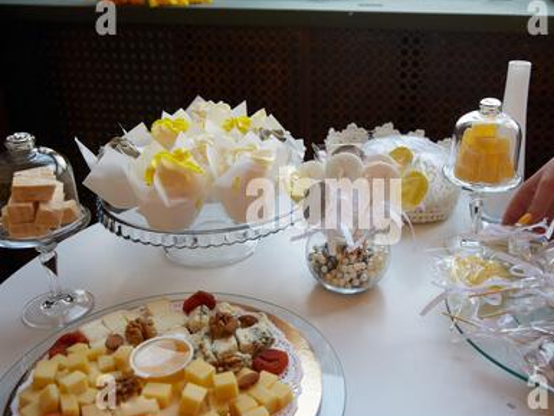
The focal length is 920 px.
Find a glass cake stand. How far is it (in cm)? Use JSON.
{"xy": [200, 235], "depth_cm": 122.1}
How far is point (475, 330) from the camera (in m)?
1.136
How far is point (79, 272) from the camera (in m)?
1.310
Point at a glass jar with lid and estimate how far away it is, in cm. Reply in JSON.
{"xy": [484, 154], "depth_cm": 127.1}
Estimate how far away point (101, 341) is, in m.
1.127
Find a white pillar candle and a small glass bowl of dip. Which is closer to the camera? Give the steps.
White pillar candle: at (520, 115), depth ≈ 138.8 cm
Small glass bowl of dip: at (161, 357), depth ≈ 109.2 cm
Compare the depths: 109.2 < 138.8
Closer: small glass bowl of dip
